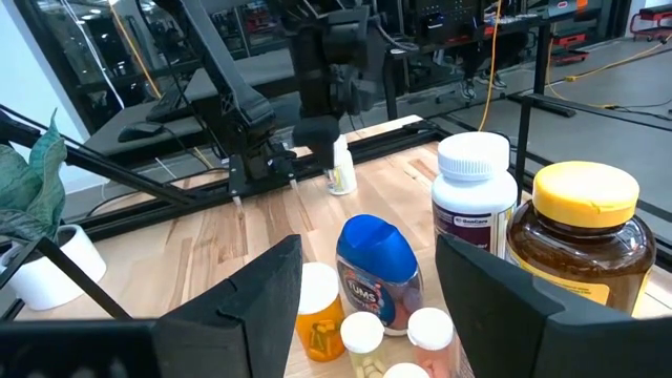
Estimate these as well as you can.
Measured end to end, the blue cap @ (375, 252) is approximately 6.0 cm.
The breadth of the blue cap @ (375, 252) is about 3.7 cm.
The camera's distance to the small orange bottle @ (319, 314) comes out to 23.3 cm.
